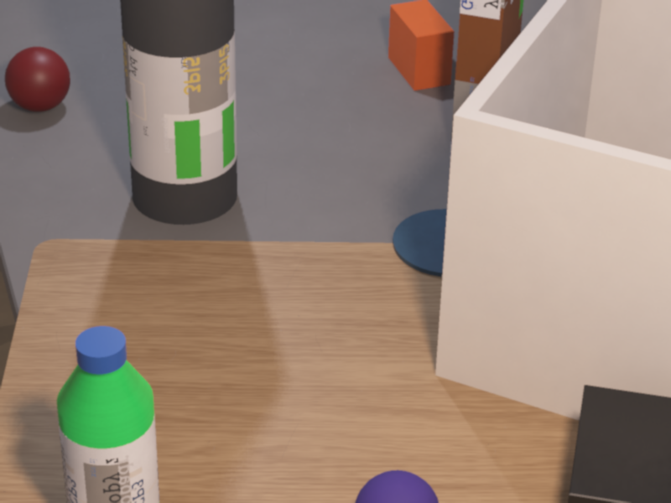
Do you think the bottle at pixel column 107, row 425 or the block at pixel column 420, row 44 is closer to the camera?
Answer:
The bottle is the nearer one.
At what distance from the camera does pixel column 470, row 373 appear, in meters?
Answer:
Roughly 1.2 metres from the viewpoint.
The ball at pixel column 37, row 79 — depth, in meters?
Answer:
The depth is 1.5 metres.
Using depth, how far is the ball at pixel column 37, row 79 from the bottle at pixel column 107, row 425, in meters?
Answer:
Roughly 0.5 metres in a straight line.
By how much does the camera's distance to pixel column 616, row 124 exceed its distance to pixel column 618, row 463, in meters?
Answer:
Pixel column 616, row 124 sits 0.3 metres further back.
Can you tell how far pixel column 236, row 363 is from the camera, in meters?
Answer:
Somewhere near 1.2 metres.
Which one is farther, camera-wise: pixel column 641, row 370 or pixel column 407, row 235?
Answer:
Farther: pixel column 407, row 235
